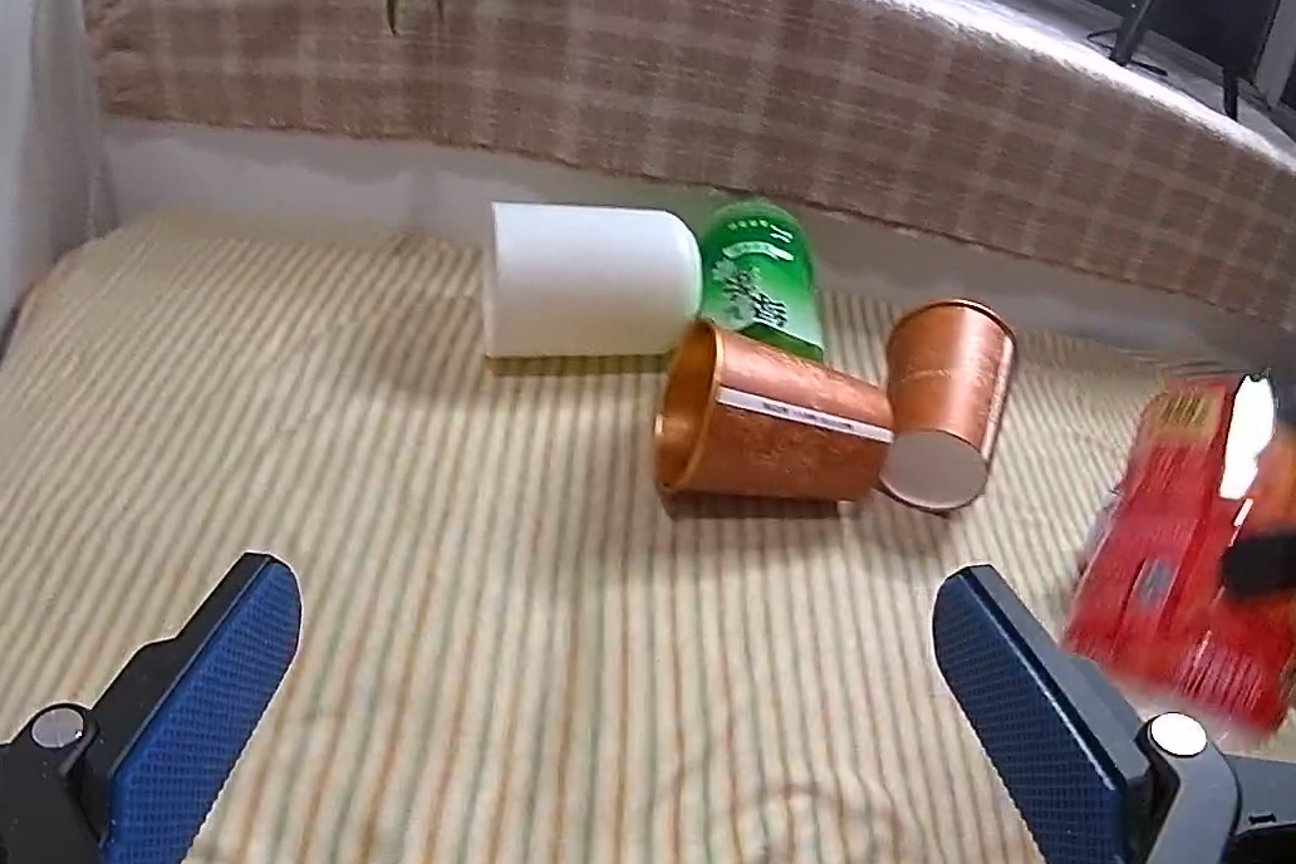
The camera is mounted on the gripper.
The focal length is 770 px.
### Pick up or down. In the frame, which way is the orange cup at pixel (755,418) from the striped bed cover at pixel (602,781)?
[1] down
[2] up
2

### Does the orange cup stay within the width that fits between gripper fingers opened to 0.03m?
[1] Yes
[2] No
2

